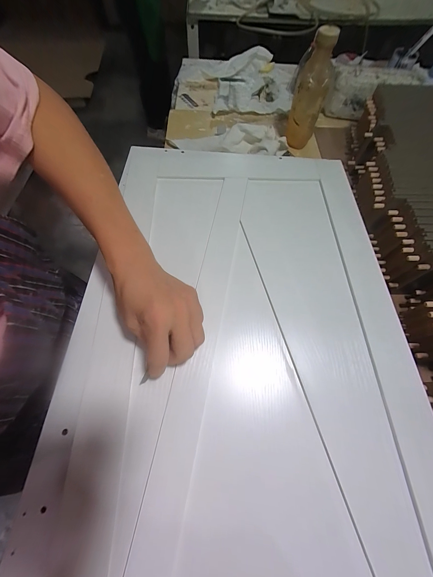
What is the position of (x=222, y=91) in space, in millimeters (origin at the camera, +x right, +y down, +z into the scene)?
(19, -610, 709)

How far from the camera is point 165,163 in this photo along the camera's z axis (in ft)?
1.352

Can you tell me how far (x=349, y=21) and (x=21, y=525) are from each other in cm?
166.7

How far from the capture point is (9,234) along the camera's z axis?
200 mm

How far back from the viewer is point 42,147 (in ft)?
0.783

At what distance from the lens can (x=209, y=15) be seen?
0.906 m

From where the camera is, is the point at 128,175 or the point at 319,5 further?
the point at 319,5

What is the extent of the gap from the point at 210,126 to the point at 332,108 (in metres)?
0.349

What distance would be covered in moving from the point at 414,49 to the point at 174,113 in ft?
2.156

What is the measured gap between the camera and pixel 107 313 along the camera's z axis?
0.989ft

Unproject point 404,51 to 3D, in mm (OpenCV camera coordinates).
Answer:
(502, -633, 611)

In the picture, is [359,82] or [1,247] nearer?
[1,247]

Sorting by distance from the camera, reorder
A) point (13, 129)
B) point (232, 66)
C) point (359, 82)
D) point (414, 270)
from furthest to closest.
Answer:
point (232, 66) > point (359, 82) > point (414, 270) > point (13, 129)

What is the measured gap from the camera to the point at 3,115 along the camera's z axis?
8.28 inches

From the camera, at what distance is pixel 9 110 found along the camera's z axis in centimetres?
21.3

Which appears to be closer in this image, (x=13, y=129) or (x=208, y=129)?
(x=13, y=129)

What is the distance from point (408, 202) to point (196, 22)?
3.787 ft

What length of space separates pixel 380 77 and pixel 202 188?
0.597m

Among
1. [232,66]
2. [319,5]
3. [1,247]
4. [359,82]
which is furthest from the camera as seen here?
[319,5]

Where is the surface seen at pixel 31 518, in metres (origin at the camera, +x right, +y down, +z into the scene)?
(-0.176, 0.218, 0.217)

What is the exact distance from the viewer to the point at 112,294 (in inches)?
12.07

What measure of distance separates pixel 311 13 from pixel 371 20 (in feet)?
0.973

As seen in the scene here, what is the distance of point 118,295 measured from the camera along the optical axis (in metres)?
0.236
